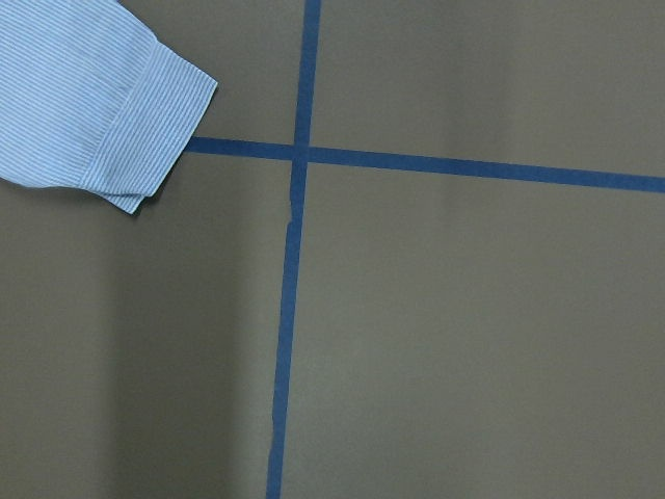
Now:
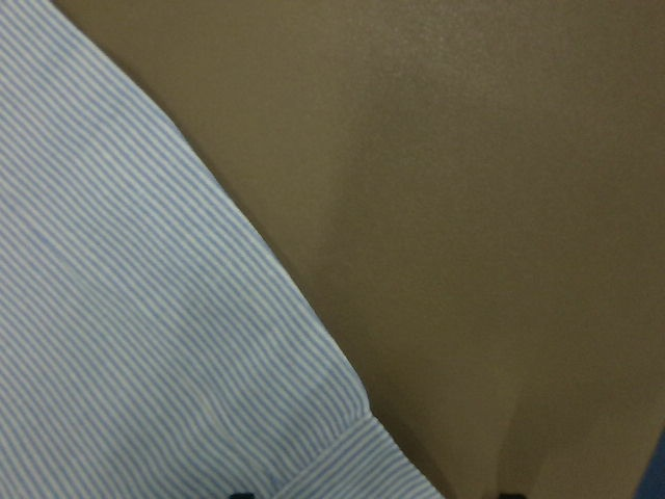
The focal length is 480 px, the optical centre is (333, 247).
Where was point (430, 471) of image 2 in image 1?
[201, 67]
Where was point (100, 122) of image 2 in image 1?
out of view
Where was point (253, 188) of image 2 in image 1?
out of view
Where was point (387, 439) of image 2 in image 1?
[170, 51]
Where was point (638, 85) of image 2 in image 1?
out of view
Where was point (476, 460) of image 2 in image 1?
[220, 55]
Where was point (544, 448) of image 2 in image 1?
[251, 39]
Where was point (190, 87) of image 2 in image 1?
out of view
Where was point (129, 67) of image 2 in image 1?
out of view
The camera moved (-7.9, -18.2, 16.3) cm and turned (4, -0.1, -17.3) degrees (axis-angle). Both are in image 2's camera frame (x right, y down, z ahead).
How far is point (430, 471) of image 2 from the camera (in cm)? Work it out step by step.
Same point in image 1: (201, 67)
Lens distortion: small
With the camera's turn undone = (201, 67) rotated by (-4, 0.1, 17.3) degrees = (258, 74)
Disparity in y = 74 − 471 = -397 px
Pixels from centre = 74 − 247 = -173 px
Depth = (focal length × move down − pixels from centre × move ahead) ÷ disparity = (480 × (-18.2) − (-173) × 16.3) ÷ (-397) = (-8736 − (-2819.9)) ÷ (-397) = -5916.1 ÷ (-397) = 14.9 cm
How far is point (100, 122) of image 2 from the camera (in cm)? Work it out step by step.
Same point in image 1: out of view, so can't triangulate
Depth ≈ 14.3 cm
